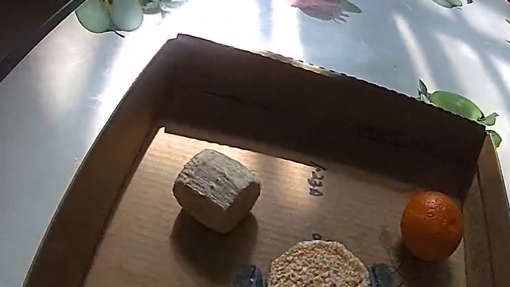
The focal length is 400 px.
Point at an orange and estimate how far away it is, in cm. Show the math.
Position in the image: (430, 224)
Edge pixels: (429, 261), (433, 191)
Size in the image = √((433 − 429)² + (261 − 191)²) = 70 px
Actual size ≈ 3.6 cm
Depth = focal length × actual size / size in the image = 400 × 3.6 / 70 = 20.6 cm
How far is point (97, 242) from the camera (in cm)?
16.5
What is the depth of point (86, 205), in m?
0.15
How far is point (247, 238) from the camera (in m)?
0.19
